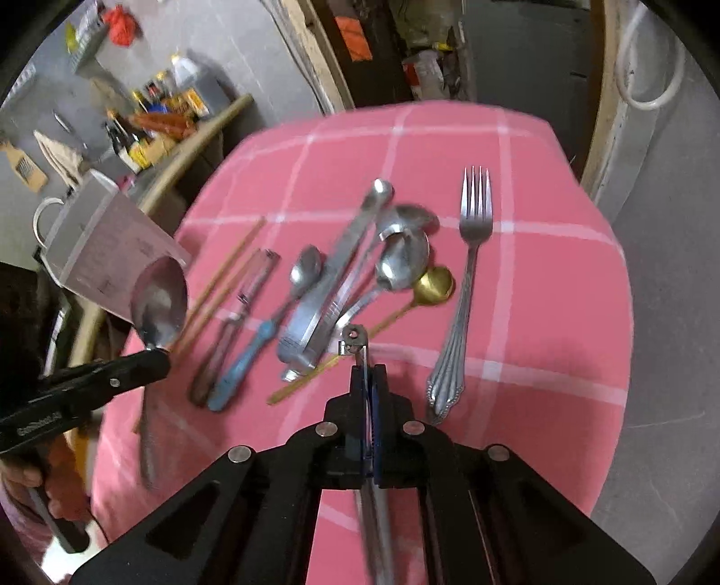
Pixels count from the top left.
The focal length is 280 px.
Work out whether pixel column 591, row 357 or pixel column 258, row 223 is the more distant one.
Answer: pixel column 258, row 223
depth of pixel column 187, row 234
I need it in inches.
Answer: roughly 12.4 inches
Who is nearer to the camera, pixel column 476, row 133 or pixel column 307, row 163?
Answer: pixel column 476, row 133
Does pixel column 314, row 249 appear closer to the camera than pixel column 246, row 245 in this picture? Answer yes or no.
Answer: yes
